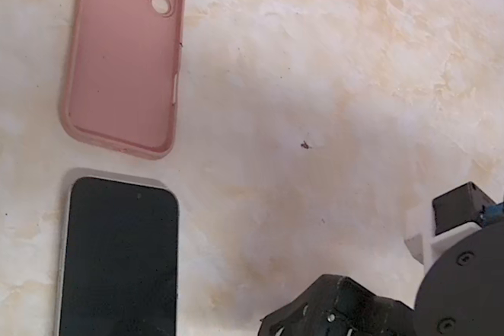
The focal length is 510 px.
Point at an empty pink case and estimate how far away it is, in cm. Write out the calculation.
Position in the image: (122, 47)
Endpoints: (70, 37), (180, 52)
Apparent size = √((180 - 70)² + (52 - 37)²) = 111 px
Actual size ≈ 7.8 cm
Depth = focal length · actual size / apparent size = 510 · 7.8 / 111 = 35.8 cm
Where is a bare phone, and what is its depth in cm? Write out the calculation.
Position in the image: (115, 320)
Endpoints: (56, 320), (176, 324)
Apparent size = √((176 - 56)² + (324 - 320)²) = 120 px
Actual size ≈ 7.0 cm
Depth = focal length · actual size / apparent size = 510 · 7.0 / 120 = 29.8 cm
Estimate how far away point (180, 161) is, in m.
0.35
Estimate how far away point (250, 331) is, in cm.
34.5
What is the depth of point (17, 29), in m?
0.32
